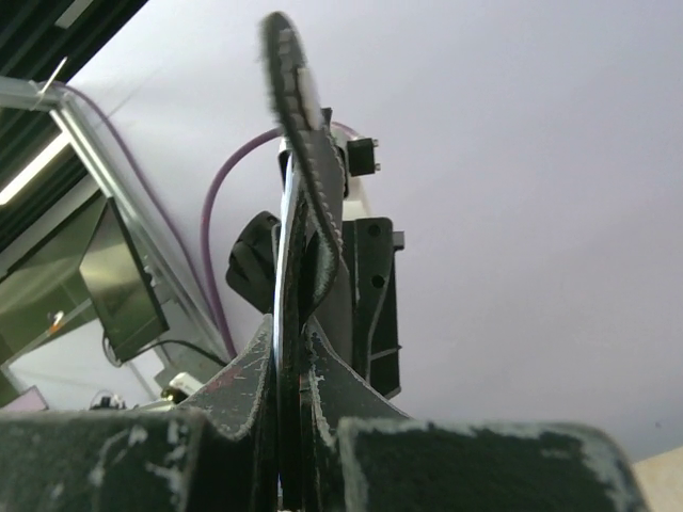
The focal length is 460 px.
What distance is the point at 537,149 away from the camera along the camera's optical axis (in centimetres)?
62.2

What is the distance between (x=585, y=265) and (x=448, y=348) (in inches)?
8.61

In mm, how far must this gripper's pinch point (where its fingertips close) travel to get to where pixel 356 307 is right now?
100

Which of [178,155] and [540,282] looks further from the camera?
[178,155]

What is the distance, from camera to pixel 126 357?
0.760 meters

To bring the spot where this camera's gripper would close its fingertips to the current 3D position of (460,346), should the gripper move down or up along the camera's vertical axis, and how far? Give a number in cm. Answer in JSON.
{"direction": "down", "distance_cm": 11.3}

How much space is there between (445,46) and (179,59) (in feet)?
1.294

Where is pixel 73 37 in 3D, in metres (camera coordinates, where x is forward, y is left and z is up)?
(2.323, 1.421, 1.157)

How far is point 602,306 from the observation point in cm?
64.9

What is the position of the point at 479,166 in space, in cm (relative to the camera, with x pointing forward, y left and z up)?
(64.2, -18.6, 12.1)

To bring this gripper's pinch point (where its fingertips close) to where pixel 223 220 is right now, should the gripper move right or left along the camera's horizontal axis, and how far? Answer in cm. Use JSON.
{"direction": "left", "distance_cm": 17.6}

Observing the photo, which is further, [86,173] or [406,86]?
[86,173]

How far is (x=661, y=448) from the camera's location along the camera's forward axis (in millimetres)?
671

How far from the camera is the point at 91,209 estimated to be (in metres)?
3.854

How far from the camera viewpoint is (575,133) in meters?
0.609

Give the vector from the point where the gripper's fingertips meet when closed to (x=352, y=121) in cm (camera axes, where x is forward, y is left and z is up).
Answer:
(51.7, -3.0, 21.5)

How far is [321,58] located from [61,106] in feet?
1.454

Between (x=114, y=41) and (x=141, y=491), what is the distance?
0.849 metres

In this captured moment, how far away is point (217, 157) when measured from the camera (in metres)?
0.717

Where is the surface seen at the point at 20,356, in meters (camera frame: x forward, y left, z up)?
(3.215, 2.381, -0.748)

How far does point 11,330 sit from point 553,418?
4713mm

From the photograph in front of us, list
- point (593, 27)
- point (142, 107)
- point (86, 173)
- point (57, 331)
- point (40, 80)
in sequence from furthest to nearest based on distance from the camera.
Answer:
point (86, 173) > point (57, 331) > point (40, 80) > point (142, 107) > point (593, 27)

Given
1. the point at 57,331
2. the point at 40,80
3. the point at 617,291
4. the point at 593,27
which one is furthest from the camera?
the point at 57,331

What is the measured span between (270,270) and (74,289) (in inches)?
167.12

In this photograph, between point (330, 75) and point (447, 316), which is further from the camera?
point (447, 316)

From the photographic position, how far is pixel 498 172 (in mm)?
638

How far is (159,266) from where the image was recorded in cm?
76.0
